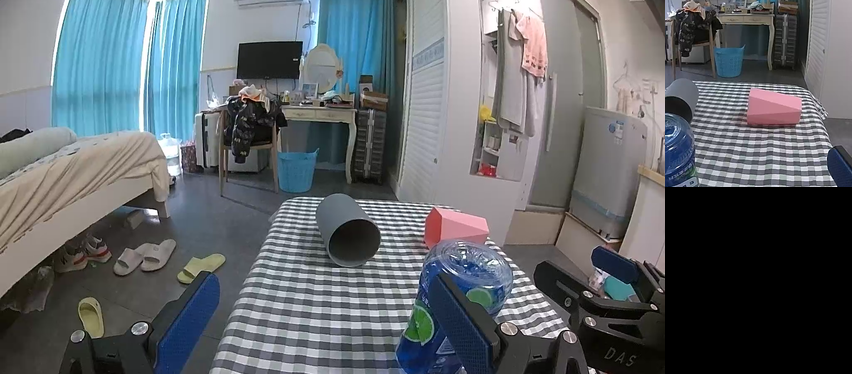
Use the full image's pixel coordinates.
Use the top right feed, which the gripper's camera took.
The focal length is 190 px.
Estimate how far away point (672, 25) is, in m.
1.825
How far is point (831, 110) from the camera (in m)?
1.311
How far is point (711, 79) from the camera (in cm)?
205.2
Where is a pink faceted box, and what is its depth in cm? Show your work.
Position in the image: (774, 107)
Opposite edges: (748, 106), (800, 113)
Size in pixels = sqrt((800 - 748)**2 + (113 - 106)**2) = 52 px
True size ~ 9.5 cm
Depth = focal length * true size / size in pixels = 190 * 9.5 / 52 = 34.7 cm
